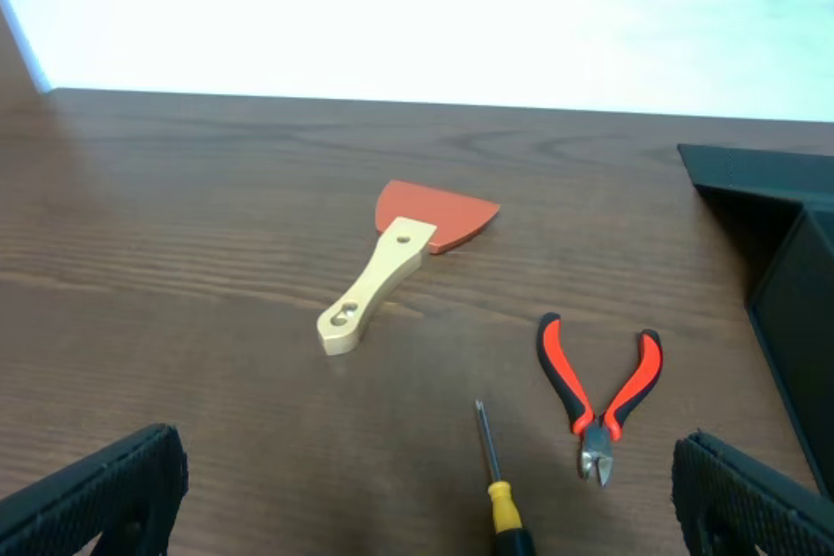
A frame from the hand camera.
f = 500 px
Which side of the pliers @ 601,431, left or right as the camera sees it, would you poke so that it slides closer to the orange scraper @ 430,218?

right

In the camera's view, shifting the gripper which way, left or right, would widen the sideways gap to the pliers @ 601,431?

left

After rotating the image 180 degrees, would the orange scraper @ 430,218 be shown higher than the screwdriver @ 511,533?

no

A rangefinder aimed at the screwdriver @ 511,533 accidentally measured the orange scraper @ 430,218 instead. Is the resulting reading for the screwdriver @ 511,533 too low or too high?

too high

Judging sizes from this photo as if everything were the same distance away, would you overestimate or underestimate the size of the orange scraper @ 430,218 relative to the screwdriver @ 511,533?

underestimate

